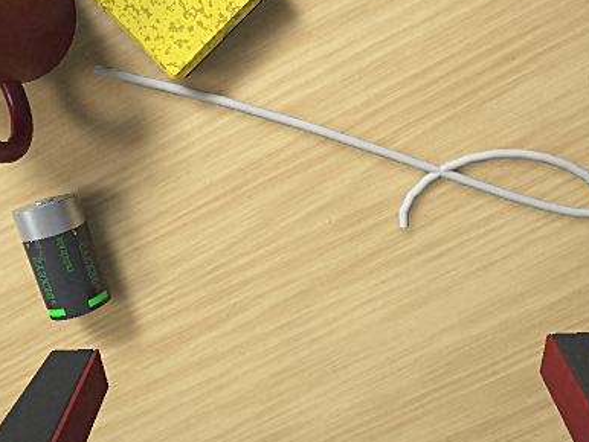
Q1. Work out how far the battery at x=63, y=256 is from the camera's viewpoint. [centimeters] Digits only.
A1. 29.9

Q2. At what distance from the camera does the mug at x=12, y=28 appear (centimeters)? Digits only.
A2. 23.7

Q3. What depth would a depth sensor at the camera report for the spot at pixel x=420, y=69 (centimeters)? Digits only.
A3. 30.2

Q4. The spot at pixel x=54, y=218 closer than 50 cm to the lens?
A4. Yep.

Q5. how far away is the battery at x=63, y=256 from the mug at x=12, y=28
[centimeters] Digits only.
A5. 11.6

Q6. Give me the depth of the spot at pixel x=356, y=217. [centimeters] Digits only.
A6. 32.4

